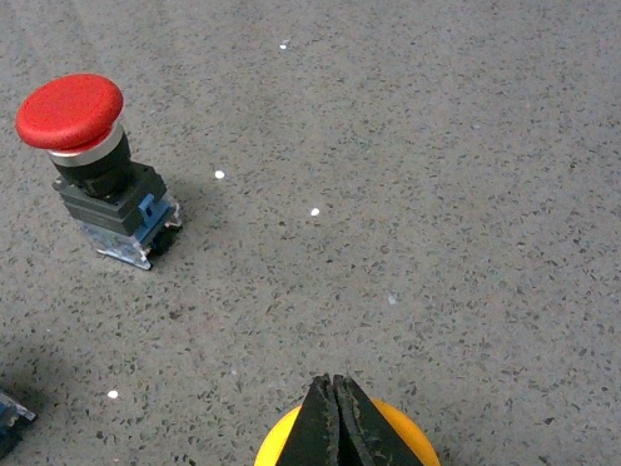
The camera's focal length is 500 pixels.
### How much distance separates the camera from the red-capped button @ (69, 113)?
Options: 18 centimetres | 38 centimetres
18 centimetres

### What gripper opening do I need for the red-capped button @ (69, 113)?
Options: 1 centimetre | 7 centimetres | 4 centimetres | 2 centimetres
4 centimetres

